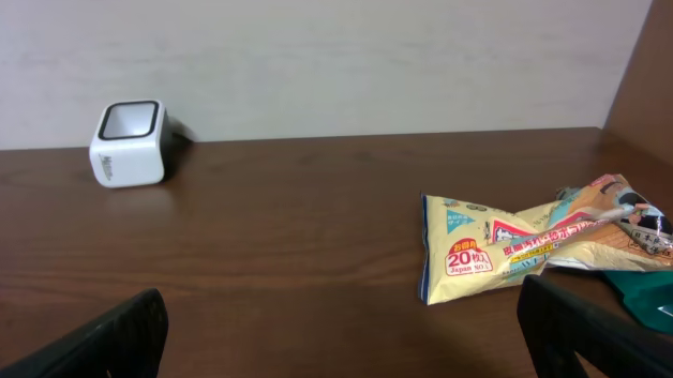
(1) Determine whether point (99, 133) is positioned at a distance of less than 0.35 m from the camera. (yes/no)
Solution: no
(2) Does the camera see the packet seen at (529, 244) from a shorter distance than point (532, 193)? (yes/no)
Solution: yes
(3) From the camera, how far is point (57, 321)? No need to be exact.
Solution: around 0.29 m
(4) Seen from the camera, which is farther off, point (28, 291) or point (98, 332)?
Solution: point (28, 291)
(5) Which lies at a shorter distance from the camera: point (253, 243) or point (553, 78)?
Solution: point (253, 243)
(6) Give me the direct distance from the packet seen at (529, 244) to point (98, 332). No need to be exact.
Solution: around 0.30 m
